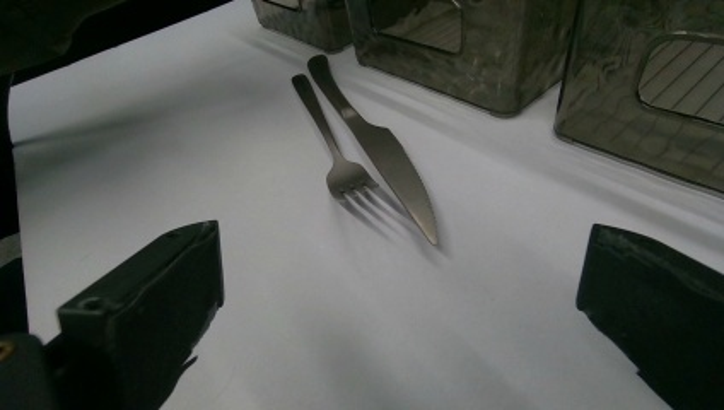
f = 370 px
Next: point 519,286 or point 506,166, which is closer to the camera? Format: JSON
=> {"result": "point 519,286"}
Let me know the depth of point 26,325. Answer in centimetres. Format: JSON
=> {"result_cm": 18.3}
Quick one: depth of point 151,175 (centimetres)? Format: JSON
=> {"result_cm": 25.4}
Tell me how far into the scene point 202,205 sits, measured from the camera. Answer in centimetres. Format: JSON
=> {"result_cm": 21.9}
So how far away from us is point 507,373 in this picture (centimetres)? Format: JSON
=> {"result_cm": 12.3}
